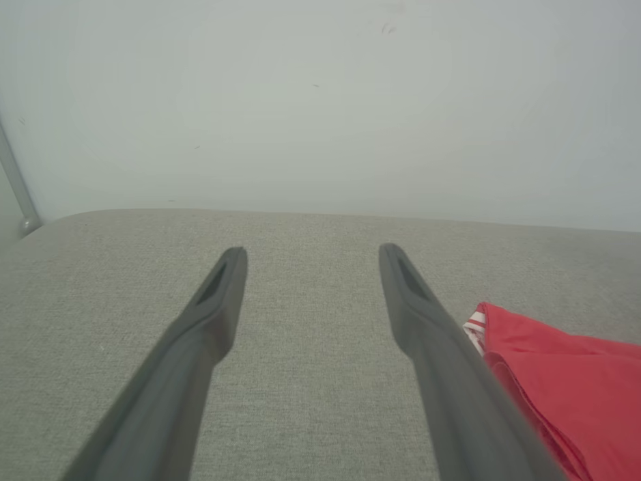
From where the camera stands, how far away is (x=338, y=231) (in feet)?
1.476

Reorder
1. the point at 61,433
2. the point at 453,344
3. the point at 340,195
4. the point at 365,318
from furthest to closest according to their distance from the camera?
the point at 340,195
the point at 365,318
the point at 61,433
the point at 453,344

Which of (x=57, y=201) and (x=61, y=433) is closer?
(x=61, y=433)

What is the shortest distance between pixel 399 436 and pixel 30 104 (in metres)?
0.746

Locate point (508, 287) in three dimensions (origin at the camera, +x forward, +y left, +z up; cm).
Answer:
(35.8, -20.3, -5.1)

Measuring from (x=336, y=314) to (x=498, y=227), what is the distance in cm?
31.7

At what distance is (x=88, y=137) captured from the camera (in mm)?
601

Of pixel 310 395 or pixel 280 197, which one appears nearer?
pixel 310 395

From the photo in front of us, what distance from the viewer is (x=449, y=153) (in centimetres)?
61.5

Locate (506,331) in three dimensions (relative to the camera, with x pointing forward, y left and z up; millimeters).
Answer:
(271, -153, -75)

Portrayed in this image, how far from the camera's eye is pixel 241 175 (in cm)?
64.0

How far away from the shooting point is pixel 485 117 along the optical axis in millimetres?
583

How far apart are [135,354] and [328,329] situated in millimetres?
155

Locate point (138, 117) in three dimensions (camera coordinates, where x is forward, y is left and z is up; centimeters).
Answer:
(58.4, 31.7, 21.5)

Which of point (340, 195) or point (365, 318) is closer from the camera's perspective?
point (365, 318)

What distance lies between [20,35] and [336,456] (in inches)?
28.70

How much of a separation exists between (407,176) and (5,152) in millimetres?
739

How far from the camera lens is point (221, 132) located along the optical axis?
0.597 meters

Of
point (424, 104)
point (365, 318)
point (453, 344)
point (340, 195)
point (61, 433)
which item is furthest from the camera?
point (340, 195)

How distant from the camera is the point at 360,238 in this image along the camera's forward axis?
17.10 inches

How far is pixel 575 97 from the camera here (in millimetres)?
565

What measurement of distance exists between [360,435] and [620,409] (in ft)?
0.566

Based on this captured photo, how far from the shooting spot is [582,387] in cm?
22.2
